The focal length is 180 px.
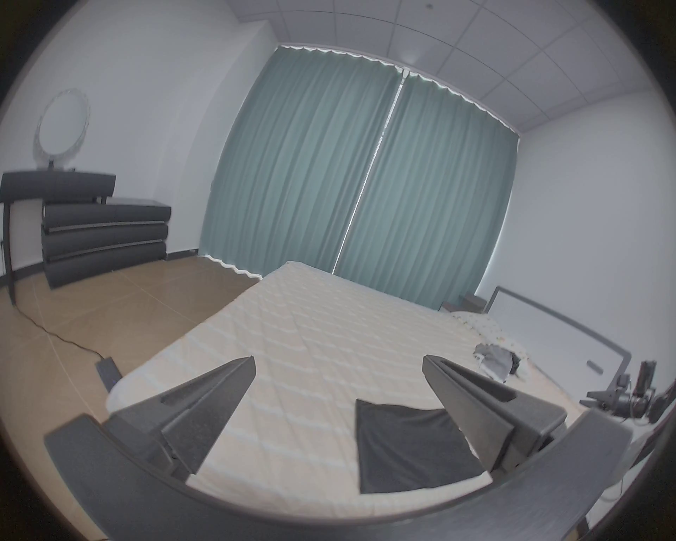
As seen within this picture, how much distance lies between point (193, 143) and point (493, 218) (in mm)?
3257

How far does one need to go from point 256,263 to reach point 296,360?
169.4 centimetres

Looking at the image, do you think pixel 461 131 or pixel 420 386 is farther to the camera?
pixel 461 131

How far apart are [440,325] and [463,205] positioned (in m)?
1.362

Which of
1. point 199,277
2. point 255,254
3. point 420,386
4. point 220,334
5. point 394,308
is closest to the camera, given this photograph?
point 220,334

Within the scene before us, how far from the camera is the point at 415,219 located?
1.747 metres

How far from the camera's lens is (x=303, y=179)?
67.28 inches

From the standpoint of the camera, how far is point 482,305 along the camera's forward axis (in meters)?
1.636

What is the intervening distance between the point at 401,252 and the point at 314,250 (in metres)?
0.904

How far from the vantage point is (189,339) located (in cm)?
36.5

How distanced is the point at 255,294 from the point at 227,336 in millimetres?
296

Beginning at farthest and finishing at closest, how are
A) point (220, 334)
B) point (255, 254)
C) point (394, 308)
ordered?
1. point (255, 254)
2. point (394, 308)
3. point (220, 334)

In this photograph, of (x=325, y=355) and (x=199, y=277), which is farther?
(x=199, y=277)

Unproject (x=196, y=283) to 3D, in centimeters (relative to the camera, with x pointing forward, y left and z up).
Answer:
(135.9, 122.8, -10.7)

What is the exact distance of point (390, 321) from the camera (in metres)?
0.999

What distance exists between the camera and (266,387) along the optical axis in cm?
35.2

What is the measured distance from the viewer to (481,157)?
1527 millimetres

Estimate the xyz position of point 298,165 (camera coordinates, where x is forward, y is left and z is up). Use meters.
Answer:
(1.676, 0.392, 1.071)

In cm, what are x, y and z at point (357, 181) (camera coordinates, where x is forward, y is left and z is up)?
(169.3, -19.9, 88.1)

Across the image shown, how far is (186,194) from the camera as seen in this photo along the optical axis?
4.671ft

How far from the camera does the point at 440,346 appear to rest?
864mm

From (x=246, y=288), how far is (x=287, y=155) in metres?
1.414

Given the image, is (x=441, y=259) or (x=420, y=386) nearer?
(x=420, y=386)
